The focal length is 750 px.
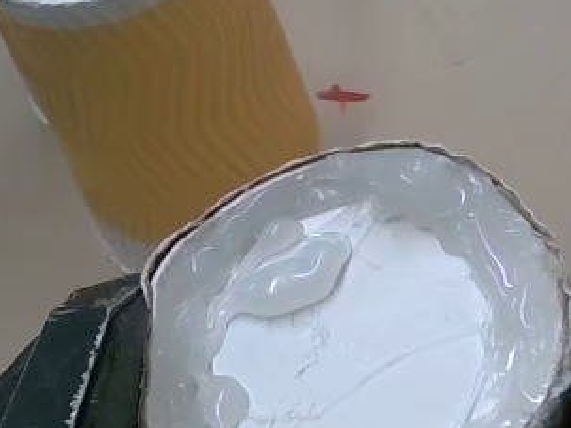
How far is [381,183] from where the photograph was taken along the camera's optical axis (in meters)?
0.105

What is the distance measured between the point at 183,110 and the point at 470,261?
0.091m

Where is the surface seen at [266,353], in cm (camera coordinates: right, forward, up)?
(-0.2, 9.5, -1.8)

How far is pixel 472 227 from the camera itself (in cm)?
9.6

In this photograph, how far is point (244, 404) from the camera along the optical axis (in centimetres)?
9.0

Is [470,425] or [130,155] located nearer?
[470,425]

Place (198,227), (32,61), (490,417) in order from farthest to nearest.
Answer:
(32,61) → (198,227) → (490,417)

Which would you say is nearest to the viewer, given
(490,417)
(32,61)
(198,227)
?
(490,417)

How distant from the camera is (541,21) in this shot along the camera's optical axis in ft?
0.796

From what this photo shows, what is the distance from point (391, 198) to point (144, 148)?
83 mm

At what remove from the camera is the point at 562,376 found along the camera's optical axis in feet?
0.251

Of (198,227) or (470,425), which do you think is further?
(198,227)

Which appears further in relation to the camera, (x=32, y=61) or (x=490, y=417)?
(x=32, y=61)

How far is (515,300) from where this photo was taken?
86mm

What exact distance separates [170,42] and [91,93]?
21mm

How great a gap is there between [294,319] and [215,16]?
87 millimetres

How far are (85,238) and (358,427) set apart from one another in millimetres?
151

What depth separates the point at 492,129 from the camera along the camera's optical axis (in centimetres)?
21.7

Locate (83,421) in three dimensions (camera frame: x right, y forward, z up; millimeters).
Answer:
(-19, 68, -19)

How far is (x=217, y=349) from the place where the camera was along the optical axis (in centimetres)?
9.6

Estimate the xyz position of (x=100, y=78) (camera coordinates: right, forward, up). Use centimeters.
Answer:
(-3.9, 16.0, 2.9)

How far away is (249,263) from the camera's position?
0.104 meters
